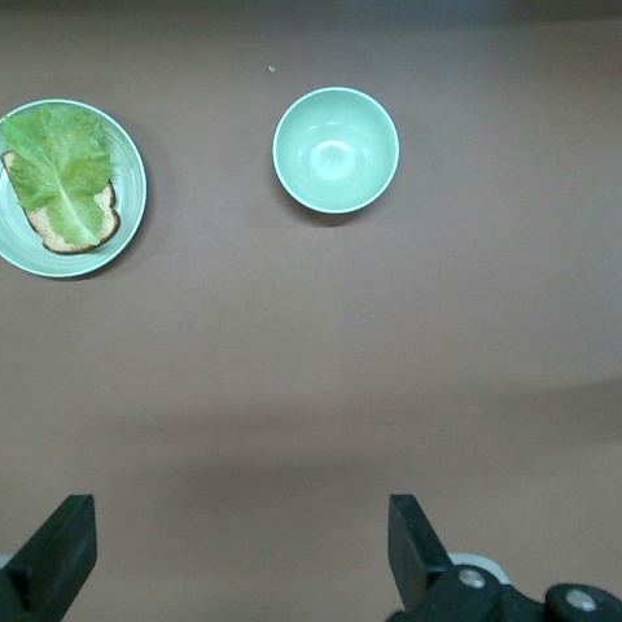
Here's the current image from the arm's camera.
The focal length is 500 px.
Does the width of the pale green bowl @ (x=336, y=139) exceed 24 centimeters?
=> no
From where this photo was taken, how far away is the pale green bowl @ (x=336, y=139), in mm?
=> 576
